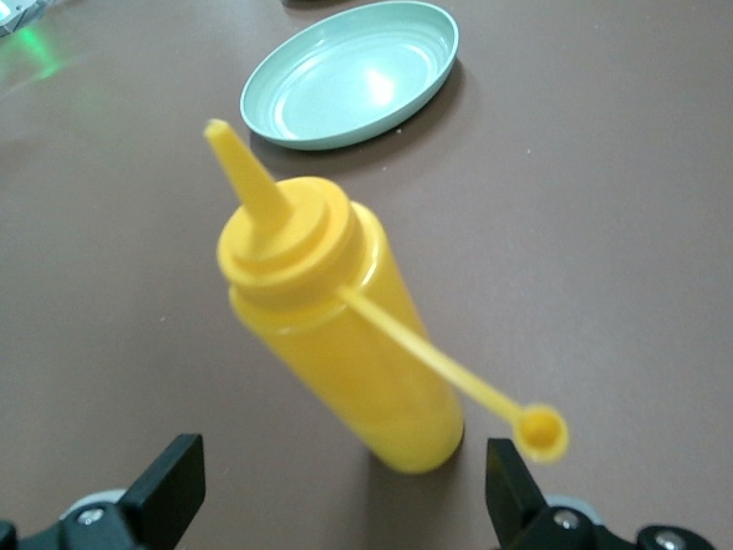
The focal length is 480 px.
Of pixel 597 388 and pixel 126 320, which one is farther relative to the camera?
pixel 126 320

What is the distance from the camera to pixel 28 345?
36.9 cm

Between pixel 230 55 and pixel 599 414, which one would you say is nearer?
pixel 599 414

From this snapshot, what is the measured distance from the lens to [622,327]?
0.758 ft

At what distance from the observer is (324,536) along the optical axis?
0.22 m

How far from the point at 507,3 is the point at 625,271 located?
31.8cm

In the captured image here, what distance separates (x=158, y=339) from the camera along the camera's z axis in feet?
1.08

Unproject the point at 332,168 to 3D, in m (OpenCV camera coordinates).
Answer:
(-0.026, -0.083, 0.375)

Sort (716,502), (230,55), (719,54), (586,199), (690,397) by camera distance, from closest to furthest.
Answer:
(716,502)
(690,397)
(586,199)
(719,54)
(230,55)

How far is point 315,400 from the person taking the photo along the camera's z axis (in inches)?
10.35

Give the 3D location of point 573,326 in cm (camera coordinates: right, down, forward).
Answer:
(10.4, 2.6, 24.0)

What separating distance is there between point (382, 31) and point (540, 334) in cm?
34.8

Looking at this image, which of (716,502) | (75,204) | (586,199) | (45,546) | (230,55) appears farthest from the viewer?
(230,55)

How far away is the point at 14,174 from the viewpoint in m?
0.55

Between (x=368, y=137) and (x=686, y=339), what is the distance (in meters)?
0.25

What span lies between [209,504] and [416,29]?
0.41 metres

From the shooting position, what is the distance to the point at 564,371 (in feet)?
0.75

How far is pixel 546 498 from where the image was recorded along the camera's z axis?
0.650 feet

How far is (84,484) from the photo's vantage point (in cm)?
28.0

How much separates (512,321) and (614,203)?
0.10m

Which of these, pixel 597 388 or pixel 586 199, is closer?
pixel 597 388

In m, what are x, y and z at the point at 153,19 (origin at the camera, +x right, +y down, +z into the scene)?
(-0.319, -0.384, 0.725)

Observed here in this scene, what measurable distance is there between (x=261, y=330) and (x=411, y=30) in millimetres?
402
